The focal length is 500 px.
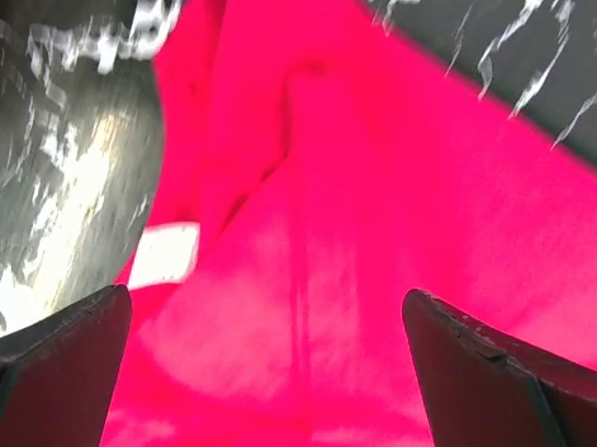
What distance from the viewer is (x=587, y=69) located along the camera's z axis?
22.7 cm

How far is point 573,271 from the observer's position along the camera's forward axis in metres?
0.25

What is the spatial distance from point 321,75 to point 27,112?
0.13 meters

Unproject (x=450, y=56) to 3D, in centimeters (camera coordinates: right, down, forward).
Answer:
(6.5, -7.2, 21.8)

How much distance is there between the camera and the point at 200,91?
207 mm

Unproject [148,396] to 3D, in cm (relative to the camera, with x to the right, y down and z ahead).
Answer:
(-7.0, 8.1, 22.4)

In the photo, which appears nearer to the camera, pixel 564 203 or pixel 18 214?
pixel 18 214

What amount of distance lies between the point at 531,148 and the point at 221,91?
0.14 meters

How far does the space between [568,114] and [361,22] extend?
0.10m

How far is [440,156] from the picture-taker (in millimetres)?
228

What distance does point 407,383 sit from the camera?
0.796 ft

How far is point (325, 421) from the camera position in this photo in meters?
0.24

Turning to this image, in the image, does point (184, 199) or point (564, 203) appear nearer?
point (184, 199)

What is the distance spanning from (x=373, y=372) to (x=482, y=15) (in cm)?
16.7

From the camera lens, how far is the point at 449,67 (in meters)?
0.22

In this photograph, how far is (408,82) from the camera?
219mm

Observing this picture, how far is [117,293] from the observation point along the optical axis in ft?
0.45

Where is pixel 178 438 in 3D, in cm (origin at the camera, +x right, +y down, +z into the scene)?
(-5.7, 10.2, 22.7)

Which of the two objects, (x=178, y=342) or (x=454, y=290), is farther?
(x=454, y=290)

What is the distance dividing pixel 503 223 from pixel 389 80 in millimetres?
87

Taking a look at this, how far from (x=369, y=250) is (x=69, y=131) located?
0.468 feet
